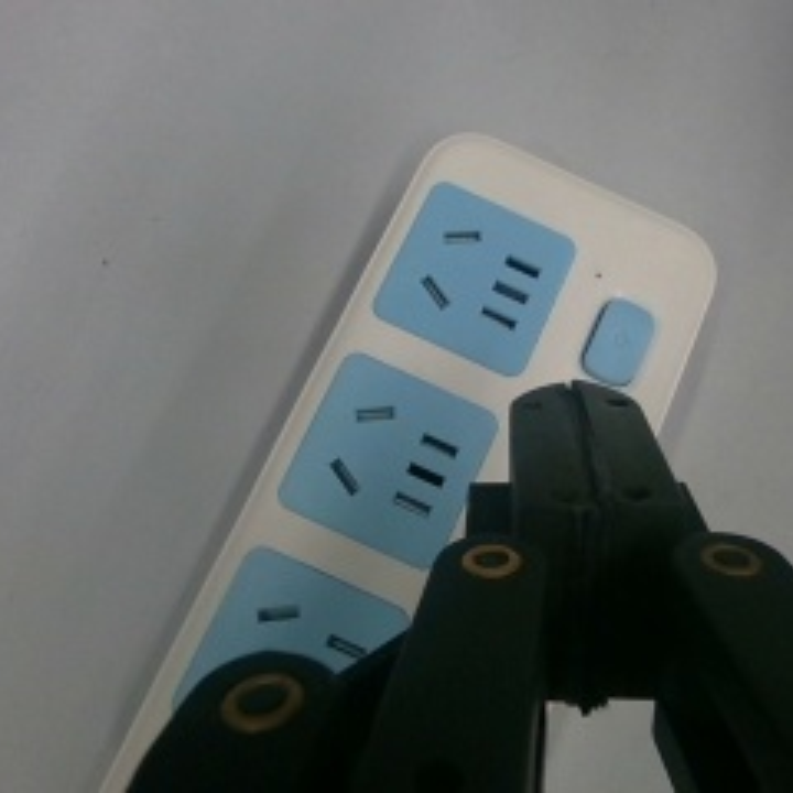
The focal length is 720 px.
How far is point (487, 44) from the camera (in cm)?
19.5
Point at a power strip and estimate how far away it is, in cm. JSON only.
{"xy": [533, 289], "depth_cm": 15.3}
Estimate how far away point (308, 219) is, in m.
0.181
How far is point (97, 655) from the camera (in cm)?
15.9
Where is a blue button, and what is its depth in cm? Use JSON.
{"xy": [622, 338], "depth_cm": 15.2}
